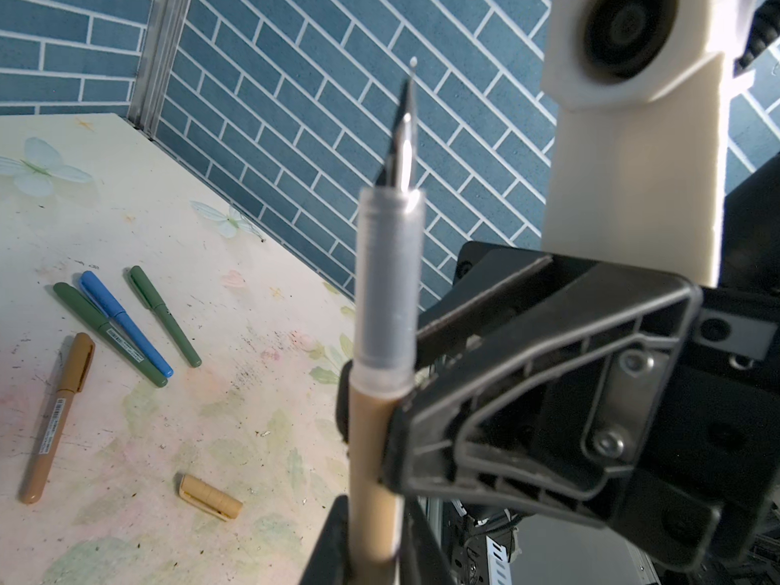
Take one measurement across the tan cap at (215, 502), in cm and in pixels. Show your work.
Actual span ~ 5.7 cm
Edges: (180, 484), (238, 514)
Span in the image = sqrt((238 - 180)**2 + (514 - 484)**2) = 65 px
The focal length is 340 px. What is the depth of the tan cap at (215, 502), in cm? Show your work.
Depth = focal length * actual span / span in the image = 340 * 5.7 / 65 = 29.8 cm
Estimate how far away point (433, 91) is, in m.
0.527
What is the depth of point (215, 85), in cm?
58.6
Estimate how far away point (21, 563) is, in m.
0.217
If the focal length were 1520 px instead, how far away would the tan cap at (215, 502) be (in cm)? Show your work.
Depth = focal length * actual span / span in the image = 1520 * 5.7 / 65 = 133.3 cm
